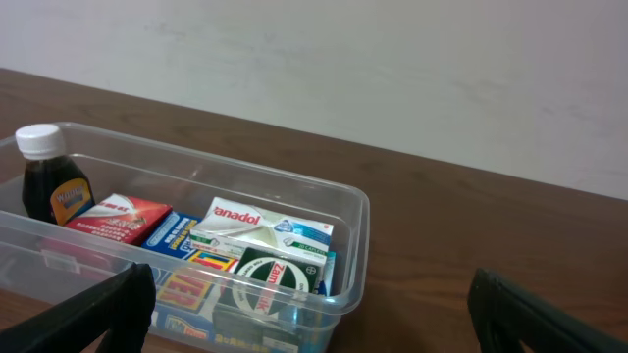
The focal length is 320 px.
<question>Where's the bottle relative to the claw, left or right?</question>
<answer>left</answer>
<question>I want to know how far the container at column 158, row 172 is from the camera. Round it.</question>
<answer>About 33 centimetres from the camera.</answer>
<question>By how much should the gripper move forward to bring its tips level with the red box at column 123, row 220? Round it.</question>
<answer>Approx. 17 centimetres.</answer>
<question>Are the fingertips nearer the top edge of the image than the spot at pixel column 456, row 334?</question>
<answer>Yes.</answer>
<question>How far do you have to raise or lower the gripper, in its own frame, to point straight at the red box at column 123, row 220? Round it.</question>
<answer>Shift 9 centimetres down.</answer>
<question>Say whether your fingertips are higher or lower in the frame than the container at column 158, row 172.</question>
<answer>In the frame, the fingertips appear lower than the container at column 158, row 172.</answer>
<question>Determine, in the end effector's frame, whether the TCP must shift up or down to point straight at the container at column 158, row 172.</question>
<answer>Move down.</answer>
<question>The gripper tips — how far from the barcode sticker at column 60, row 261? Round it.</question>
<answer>It measures 23 centimetres.</answer>
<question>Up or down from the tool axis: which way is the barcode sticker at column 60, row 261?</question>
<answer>It's down in the gripper's frame.</answer>
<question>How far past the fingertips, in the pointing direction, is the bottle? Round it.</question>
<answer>Estimated 17 centimetres.</answer>
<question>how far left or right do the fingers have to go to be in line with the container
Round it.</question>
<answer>From here, 16 centimetres to the left.</answer>
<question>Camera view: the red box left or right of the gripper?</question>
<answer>Hmm, left.</answer>
